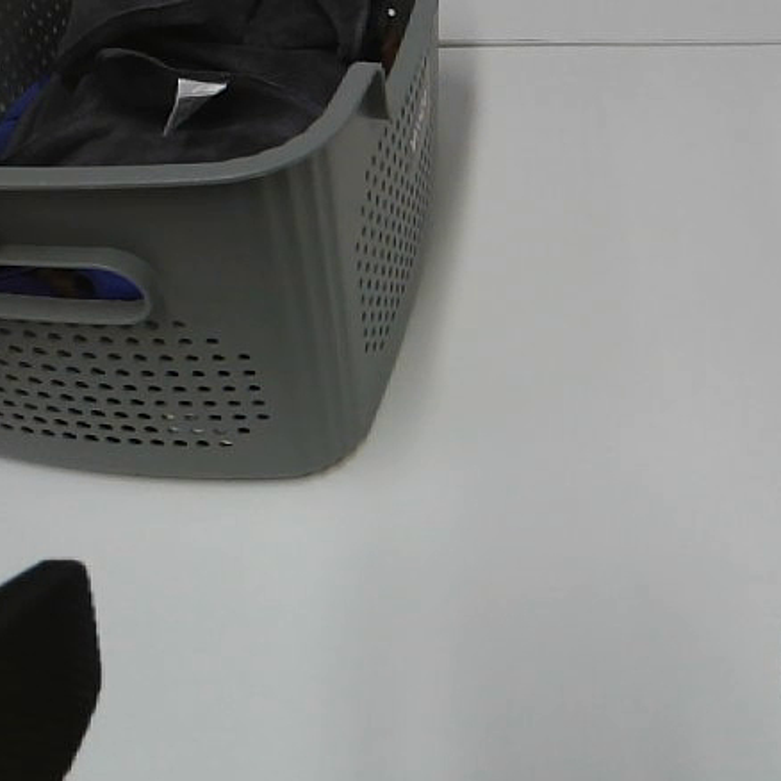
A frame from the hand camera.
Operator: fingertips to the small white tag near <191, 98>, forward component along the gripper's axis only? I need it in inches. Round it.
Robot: About 15 in.
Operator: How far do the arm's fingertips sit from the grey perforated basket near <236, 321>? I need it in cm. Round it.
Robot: About 24 cm.
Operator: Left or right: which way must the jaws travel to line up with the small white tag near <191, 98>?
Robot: Left.
